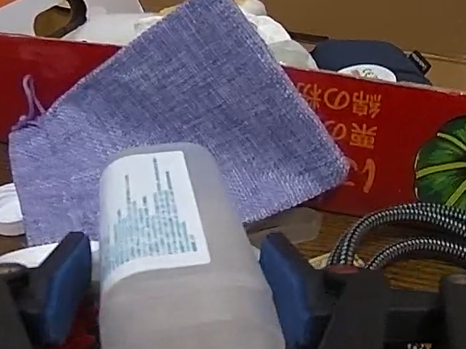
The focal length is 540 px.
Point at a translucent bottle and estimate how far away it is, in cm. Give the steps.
Location: (176, 247)
Opposite edges: (100, 268), (258, 266)
Span in the image = √((258 - 100)² + (268 - 266)²) = 158 px
Physical span ≈ 3.7 cm
Depth = focal length · physical span / span in the image = 540 · 3.7 / 158 = 12.6 cm
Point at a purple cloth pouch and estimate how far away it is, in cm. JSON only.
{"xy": [176, 102], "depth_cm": 23.1}
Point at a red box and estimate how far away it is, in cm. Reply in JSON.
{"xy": [393, 145], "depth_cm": 20.9}
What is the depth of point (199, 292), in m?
0.106
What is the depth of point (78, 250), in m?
0.119
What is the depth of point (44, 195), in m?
0.235
